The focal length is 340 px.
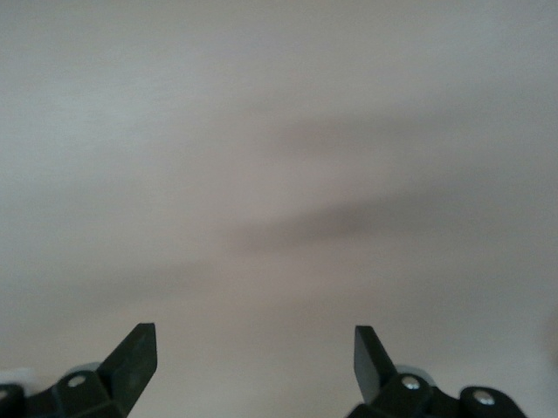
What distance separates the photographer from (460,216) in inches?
12.91

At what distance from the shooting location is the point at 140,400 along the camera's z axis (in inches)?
14.74

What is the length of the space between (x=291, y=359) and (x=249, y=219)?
0.166 meters

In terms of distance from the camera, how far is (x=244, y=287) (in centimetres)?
34.1

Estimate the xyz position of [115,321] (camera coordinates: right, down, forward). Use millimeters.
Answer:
(-169, 116, 347)

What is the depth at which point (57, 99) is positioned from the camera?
28.8 cm

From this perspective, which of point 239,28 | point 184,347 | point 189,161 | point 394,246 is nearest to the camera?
point 239,28

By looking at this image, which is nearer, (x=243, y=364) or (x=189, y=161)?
(x=189, y=161)

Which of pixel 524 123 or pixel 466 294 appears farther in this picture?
pixel 466 294

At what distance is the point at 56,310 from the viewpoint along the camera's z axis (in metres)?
0.341

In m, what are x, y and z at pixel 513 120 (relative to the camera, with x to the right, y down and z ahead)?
(0.214, -0.081, 0.305)

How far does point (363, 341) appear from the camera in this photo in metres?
0.131

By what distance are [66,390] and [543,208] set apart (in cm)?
40.0

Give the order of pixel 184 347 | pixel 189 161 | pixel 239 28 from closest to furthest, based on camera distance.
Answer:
pixel 239 28, pixel 189 161, pixel 184 347

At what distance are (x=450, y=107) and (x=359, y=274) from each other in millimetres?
177

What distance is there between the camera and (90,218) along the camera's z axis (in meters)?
0.317

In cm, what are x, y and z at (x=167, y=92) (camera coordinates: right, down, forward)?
(-9.6, -10.0, 28.9)

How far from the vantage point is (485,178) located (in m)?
0.318

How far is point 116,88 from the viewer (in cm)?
28.7

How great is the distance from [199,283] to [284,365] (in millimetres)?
132

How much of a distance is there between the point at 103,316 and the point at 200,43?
28.1cm

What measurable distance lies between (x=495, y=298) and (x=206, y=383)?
0.325 m
